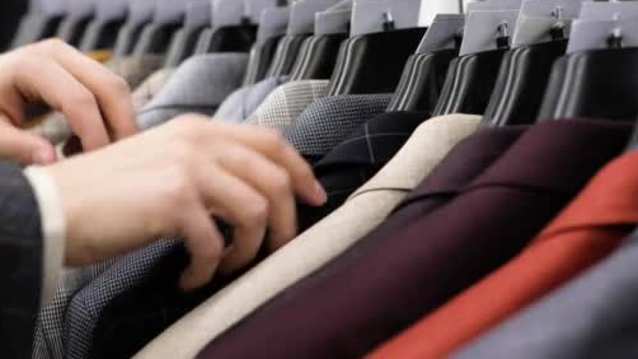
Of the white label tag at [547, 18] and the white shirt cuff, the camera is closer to the white shirt cuff.
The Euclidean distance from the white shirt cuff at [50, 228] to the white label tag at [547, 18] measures three hundred eighty-four millimetres.
